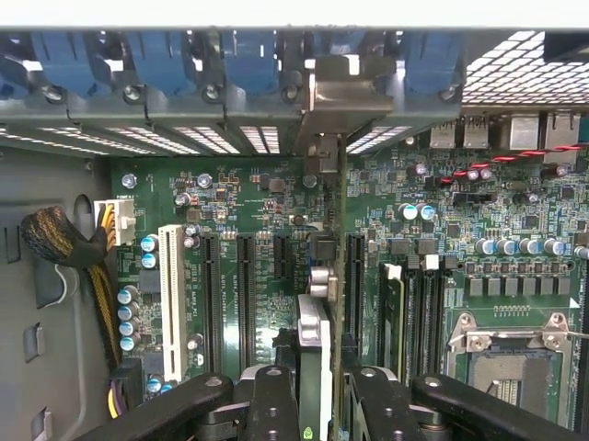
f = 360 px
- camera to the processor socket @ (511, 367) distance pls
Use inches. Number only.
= 8.5
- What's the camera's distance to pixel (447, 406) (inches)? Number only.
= 3.6
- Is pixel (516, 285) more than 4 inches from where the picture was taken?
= yes
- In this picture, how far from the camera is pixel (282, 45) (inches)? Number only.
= 3.5
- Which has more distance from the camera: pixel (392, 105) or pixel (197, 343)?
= pixel (197, 343)
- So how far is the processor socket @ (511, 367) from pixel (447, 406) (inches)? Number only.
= 6.2
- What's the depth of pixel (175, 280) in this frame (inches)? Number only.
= 7.7
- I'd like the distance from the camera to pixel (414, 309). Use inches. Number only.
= 8.3
